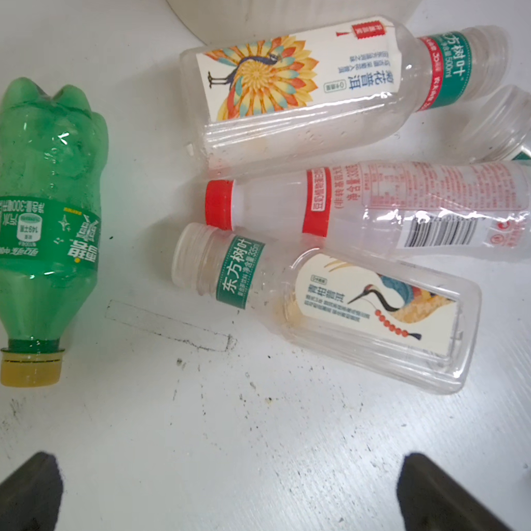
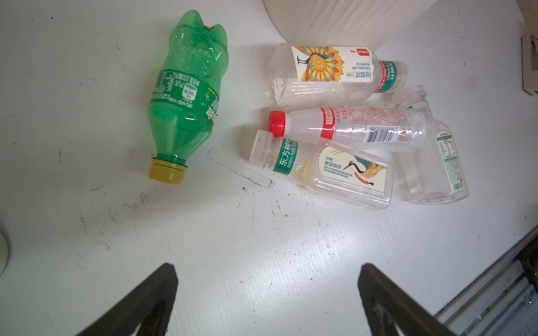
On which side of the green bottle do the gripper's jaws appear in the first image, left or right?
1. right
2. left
1.
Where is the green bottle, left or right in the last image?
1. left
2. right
1.
